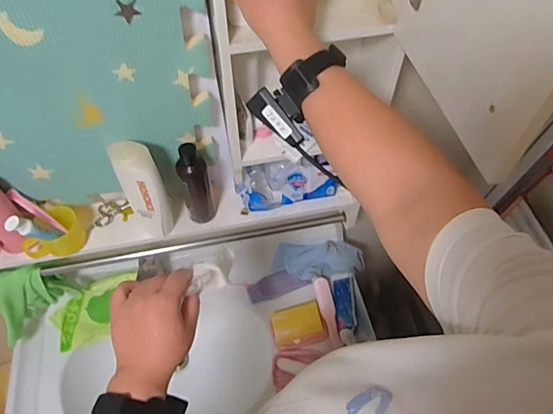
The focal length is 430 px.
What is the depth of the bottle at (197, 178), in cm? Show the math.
Edge pixels: (184, 143), (206, 222)
Real size ≈ 14.8 cm
Apparent size = sqrt((206 - 184)^2 + (222 - 143)^2) = 82 px
Depth = focal length * real size / apparent size = 430 * 14.8 / 82 = 77.6 cm
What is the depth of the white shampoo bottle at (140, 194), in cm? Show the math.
Edge pixels: (123, 141), (163, 236)
Real size ≈ 17.5 cm
Apparent size = sqrt((163 - 123)^2 + (236 - 141)^2) = 103 px
Depth = focal length * real size / apparent size = 430 * 17.5 / 103 = 73.1 cm
